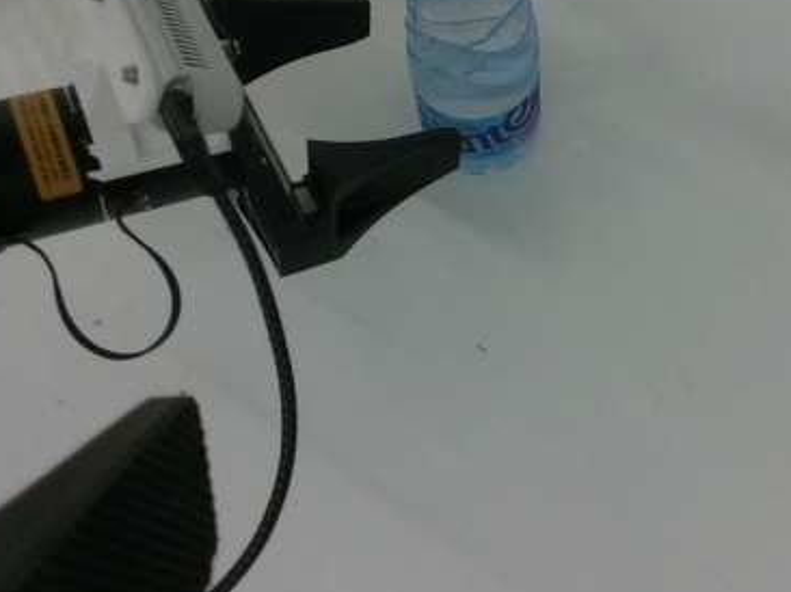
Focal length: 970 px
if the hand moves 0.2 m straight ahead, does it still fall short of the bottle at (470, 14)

yes

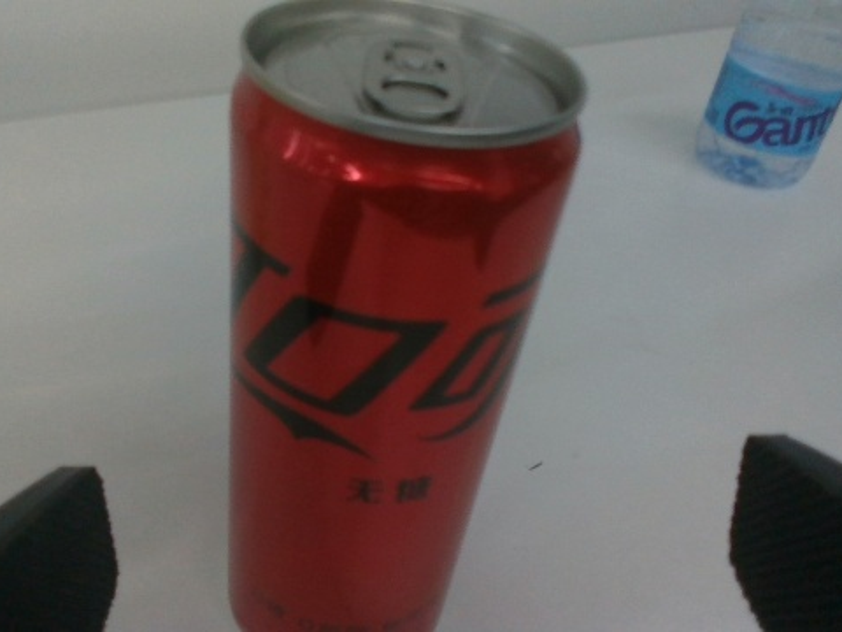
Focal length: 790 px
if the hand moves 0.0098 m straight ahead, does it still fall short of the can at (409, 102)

yes

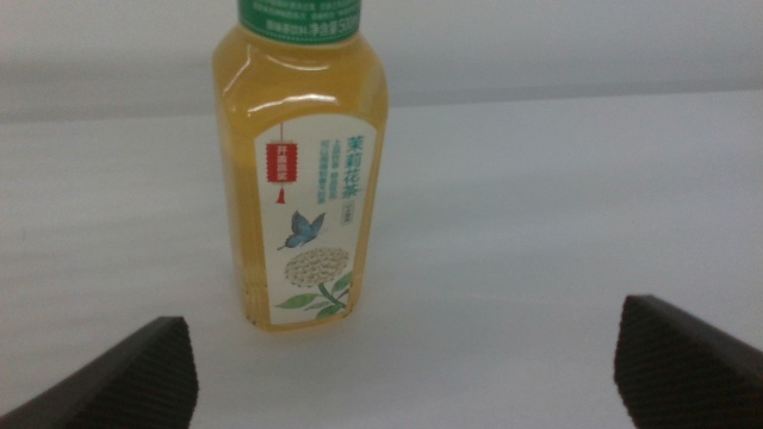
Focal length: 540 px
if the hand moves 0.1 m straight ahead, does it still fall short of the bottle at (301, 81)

no

